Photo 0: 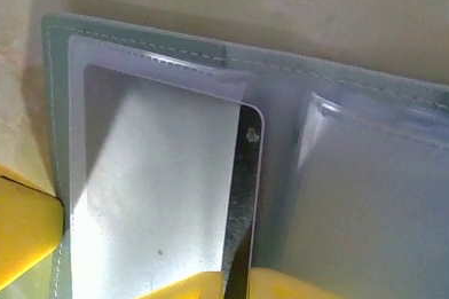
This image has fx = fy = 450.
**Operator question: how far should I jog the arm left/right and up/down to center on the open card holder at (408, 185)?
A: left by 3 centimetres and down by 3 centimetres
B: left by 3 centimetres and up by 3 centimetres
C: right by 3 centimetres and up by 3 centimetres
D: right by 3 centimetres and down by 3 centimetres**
C

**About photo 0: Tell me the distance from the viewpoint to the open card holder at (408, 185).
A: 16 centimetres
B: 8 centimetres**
B

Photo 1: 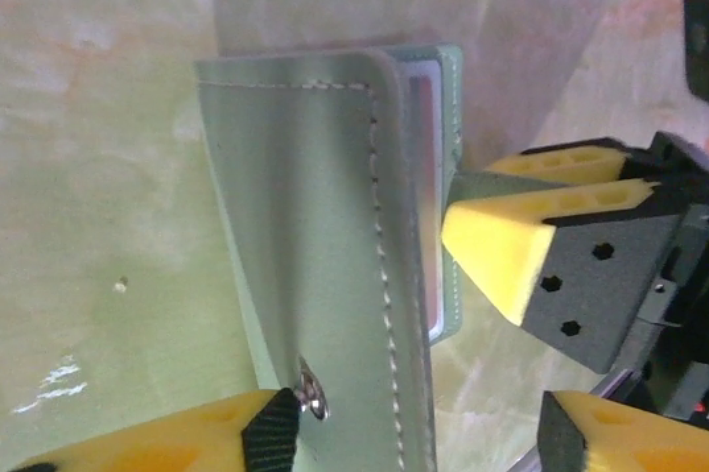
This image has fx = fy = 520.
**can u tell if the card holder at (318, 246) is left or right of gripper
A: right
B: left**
B

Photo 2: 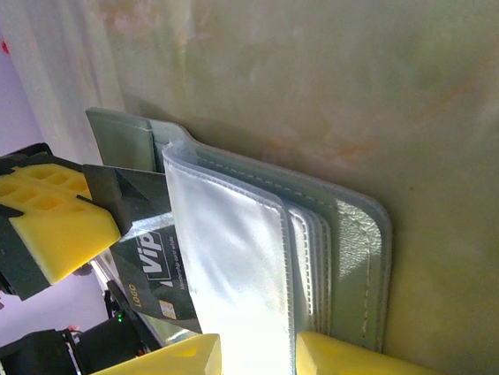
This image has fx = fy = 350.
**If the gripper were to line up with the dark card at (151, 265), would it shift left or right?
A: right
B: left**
B

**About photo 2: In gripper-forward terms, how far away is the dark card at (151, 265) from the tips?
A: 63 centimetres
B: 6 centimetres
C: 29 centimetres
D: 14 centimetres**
B

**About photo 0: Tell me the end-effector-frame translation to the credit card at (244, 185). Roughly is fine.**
Right by 0 centimetres, up by 2 centimetres and forward by 1 centimetre

